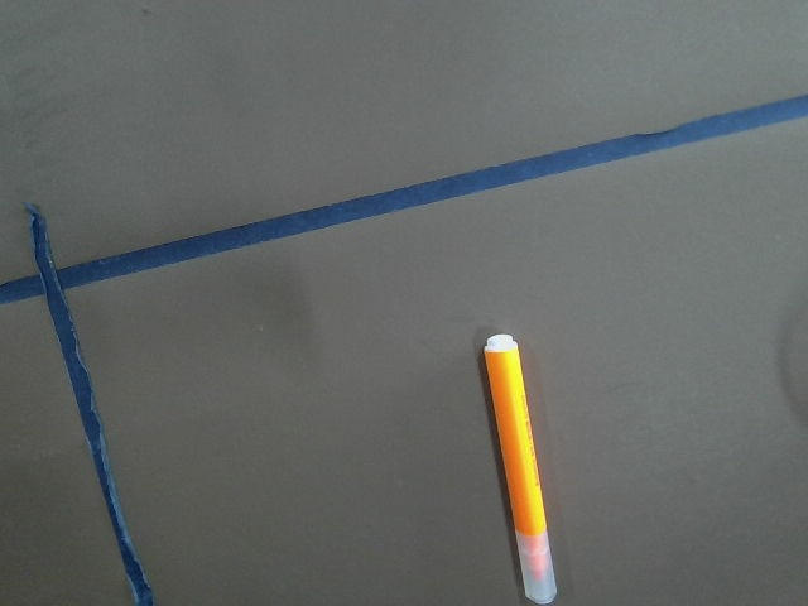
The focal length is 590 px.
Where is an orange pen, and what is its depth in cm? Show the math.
Location: (503, 362)
Opposite edges: (506, 472), (537, 466)
Apparent span = sqrt((537 - 506)**2 + (472 - 466)**2) = 32 px
Physical span ~ 1.5 cm
Depth = focal length * physical span / apparent span = 590 * 1.5 / 32 = 27.7 cm
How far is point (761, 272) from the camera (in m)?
0.288
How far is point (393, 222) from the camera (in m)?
0.282
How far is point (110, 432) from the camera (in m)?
0.288
